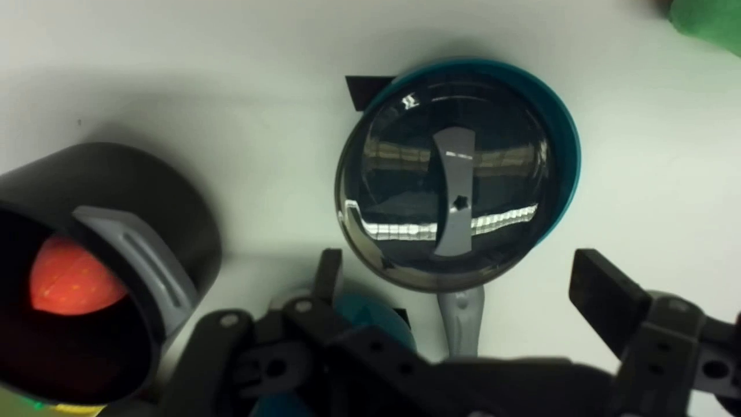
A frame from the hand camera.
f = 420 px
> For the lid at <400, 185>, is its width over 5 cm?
yes
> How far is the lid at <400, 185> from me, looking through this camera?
about 21.1 cm
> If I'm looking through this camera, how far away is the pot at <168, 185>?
about 21.6 cm
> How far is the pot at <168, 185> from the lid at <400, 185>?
about 11.8 cm
